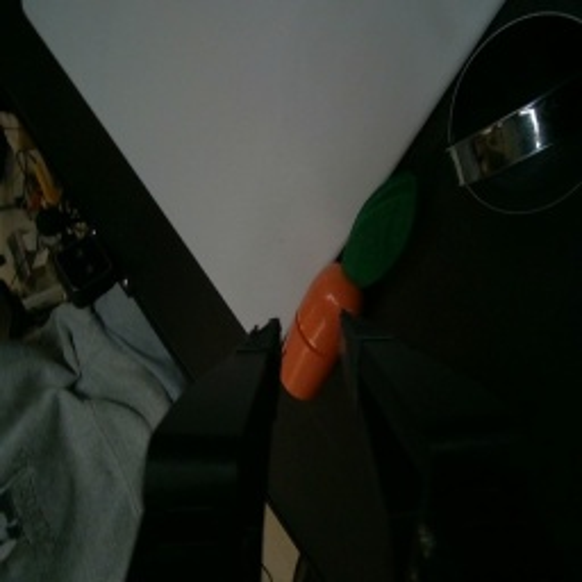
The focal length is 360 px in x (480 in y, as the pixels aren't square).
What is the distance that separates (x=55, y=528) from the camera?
663mm

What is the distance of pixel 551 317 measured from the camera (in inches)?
7.35

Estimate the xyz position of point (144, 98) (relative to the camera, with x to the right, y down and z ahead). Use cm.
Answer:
(-12.1, -11.6, 28.9)

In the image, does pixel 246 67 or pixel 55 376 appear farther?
pixel 55 376

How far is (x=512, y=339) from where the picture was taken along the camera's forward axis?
199mm

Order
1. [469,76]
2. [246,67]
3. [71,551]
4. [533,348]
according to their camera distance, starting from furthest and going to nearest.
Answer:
[71,551] → [246,67] → [533,348] → [469,76]

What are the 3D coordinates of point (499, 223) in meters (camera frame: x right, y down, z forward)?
(0.110, -0.026, 0.189)

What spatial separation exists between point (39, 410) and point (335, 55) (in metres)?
0.773

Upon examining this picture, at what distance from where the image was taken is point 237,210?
0.881ft

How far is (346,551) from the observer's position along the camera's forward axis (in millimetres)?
309

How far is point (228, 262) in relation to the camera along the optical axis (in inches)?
11.31

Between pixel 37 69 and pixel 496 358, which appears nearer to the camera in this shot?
pixel 496 358

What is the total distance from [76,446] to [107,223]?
50.4cm

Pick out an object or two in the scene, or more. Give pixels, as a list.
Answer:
- carrot (317, 344)

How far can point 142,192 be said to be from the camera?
0.321 m

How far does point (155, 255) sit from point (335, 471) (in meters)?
0.218

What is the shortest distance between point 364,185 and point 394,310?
64 millimetres

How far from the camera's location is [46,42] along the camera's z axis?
13.59 inches
